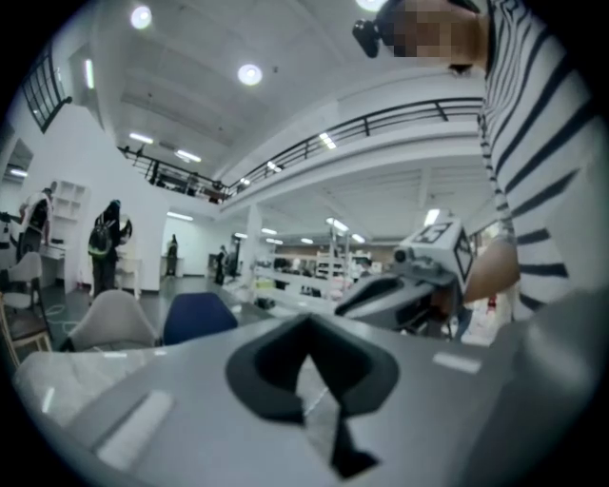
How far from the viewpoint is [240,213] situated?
13.774 feet

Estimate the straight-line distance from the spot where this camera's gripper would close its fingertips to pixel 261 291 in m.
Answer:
3.370

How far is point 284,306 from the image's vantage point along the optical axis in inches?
118.97

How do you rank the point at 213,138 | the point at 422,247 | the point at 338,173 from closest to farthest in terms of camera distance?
1. the point at 422,247
2. the point at 338,173
3. the point at 213,138

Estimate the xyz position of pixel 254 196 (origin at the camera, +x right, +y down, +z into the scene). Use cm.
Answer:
(-123.9, -116.2, 331.0)

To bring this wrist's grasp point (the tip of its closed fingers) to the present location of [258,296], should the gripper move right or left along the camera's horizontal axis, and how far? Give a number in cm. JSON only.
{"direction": "left", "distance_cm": 110.0}

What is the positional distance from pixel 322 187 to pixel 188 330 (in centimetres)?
264.9

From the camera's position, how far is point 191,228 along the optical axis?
440.4 centimetres

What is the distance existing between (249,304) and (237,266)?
2.767m

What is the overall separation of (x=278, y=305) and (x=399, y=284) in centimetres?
333.5

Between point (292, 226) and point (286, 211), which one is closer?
point (286, 211)

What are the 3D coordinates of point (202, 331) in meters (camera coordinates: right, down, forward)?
(-0.535, 0.457, 0.582)

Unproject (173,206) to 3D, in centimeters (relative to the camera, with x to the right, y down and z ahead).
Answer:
(-401.9, -113.0, 340.6)

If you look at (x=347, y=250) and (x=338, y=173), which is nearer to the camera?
(x=338, y=173)

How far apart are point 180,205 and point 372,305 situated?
5.306m

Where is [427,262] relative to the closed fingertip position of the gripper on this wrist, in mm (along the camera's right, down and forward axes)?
(136, -31, 28)

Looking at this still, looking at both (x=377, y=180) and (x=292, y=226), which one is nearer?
(x=377, y=180)

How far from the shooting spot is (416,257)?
6.19 inches

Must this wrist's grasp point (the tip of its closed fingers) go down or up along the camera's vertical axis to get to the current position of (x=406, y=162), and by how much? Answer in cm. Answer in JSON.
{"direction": "up", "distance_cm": 107.3}

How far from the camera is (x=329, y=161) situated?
203.9 centimetres

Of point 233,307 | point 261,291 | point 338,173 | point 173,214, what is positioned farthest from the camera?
point 173,214

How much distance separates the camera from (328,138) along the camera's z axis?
2482mm

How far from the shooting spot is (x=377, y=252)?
18.841 feet

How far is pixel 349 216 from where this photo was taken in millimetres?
3805

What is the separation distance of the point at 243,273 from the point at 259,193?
1885mm

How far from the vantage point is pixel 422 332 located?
13.5 centimetres

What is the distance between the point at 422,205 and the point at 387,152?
1.683 m
